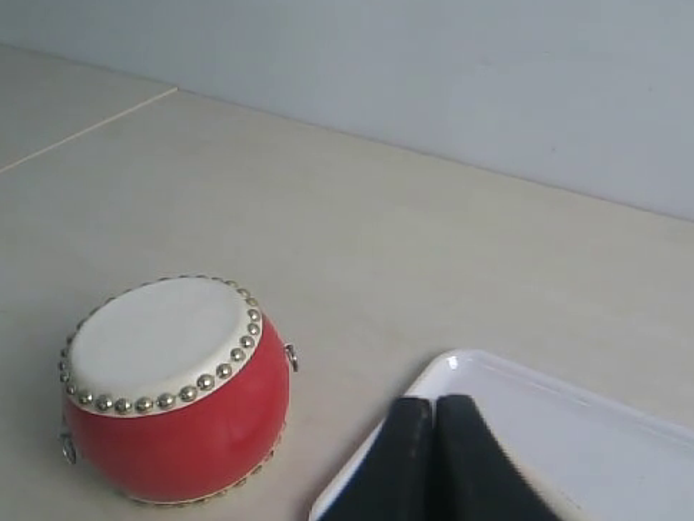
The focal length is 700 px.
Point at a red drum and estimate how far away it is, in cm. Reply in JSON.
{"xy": [176, 369], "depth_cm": 41.1}
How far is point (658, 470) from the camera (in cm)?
45.4
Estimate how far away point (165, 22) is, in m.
0.966
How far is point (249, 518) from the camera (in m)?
0.448
